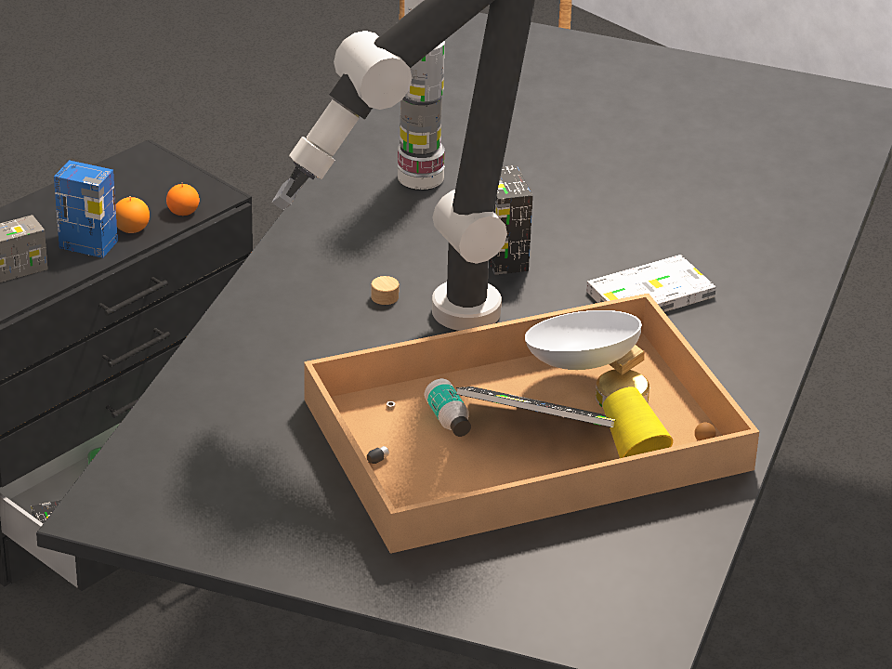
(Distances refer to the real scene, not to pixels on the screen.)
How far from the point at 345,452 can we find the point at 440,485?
0.154 metres

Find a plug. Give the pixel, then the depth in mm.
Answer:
(377, 454), 3688 mm

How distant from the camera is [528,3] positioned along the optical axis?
12.188 ft

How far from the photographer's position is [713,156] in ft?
14.736

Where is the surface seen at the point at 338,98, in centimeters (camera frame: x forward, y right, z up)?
(369.5, -16.5, 36.2)

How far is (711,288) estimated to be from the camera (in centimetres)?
408.9

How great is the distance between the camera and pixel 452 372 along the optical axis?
3902 millimetres

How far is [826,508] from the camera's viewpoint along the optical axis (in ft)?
16.597

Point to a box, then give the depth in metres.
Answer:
[657,281], 4.101 metres

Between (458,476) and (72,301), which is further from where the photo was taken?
(72,301)

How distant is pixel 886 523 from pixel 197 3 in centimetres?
279.9

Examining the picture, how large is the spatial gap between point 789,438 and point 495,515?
1.821m

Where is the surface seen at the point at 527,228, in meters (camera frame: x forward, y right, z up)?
(4.104, 0.139, 0.182)

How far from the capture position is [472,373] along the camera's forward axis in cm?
389.9

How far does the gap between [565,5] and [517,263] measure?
5.491ft

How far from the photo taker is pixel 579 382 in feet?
12.756

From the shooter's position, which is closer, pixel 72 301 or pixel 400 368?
pixel 400 368

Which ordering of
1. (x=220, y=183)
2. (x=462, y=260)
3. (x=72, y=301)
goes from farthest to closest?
(x=220, y=183) → (x=72, y=301) → (x=462, y=260)

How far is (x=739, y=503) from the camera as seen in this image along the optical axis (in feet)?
11.972
